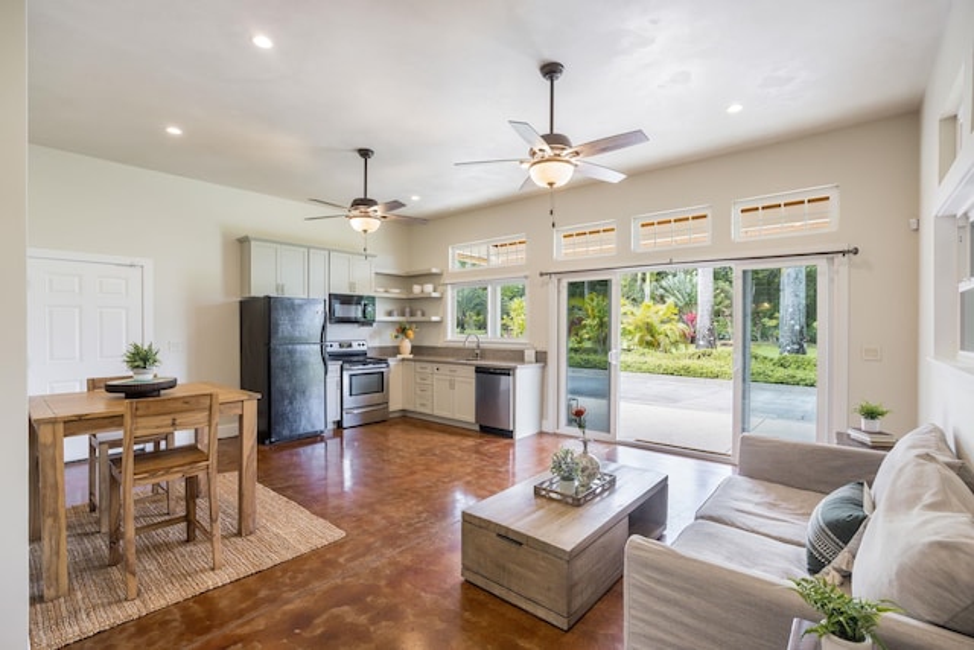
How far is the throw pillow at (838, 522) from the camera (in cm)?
168.9
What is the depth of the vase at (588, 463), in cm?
264.3
